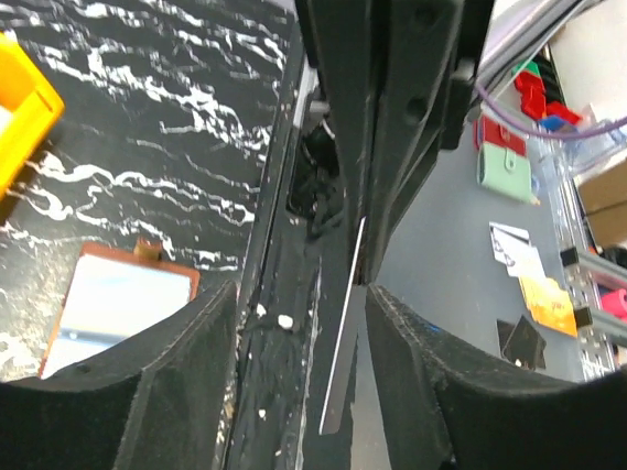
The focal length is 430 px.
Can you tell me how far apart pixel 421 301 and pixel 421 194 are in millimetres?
167

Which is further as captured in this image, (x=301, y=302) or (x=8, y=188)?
(x=301, y=302)

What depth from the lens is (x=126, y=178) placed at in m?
0.423

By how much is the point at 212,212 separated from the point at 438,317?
303mm

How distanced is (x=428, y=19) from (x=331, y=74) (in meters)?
0.039

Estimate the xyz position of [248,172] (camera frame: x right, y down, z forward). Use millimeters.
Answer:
(-75, -72, 496)

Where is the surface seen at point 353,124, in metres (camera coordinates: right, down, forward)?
(0.016, -0.043, 0.171)

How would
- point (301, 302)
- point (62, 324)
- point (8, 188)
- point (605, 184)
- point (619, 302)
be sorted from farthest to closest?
point (605, 184) → point (619, 302) → point (301, 302) → point (8, 188) → point (62, 324)

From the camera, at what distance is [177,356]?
0.265ft

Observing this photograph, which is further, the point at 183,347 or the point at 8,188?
the point at 8,188

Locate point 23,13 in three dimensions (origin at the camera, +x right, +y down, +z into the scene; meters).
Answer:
(-0.307, -0.234, 0.448)

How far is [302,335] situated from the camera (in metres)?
0.443

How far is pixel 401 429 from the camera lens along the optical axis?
9.2 cm

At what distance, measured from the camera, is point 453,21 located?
139 mm

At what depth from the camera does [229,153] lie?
49.5cm

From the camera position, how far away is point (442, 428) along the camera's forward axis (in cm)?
6.6

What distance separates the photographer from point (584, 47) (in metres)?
2.894

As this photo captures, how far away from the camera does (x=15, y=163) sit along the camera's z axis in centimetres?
34.5

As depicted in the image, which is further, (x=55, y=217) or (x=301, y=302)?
(x=301, y=302)

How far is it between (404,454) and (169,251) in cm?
36.1

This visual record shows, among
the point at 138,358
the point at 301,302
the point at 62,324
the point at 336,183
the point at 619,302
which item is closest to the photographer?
the point at 138,358

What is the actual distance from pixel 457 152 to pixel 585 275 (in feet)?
0.994

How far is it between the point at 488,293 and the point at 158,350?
59.0 centimetres
